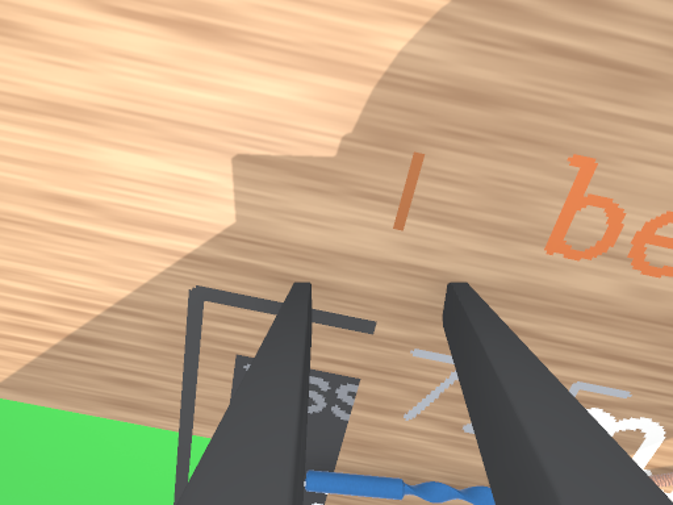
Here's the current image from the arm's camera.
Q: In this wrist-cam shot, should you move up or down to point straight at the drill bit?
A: Down
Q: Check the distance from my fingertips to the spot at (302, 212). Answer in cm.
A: 2.5 cm
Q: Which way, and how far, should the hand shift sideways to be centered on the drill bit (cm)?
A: Right by 0.6 cm
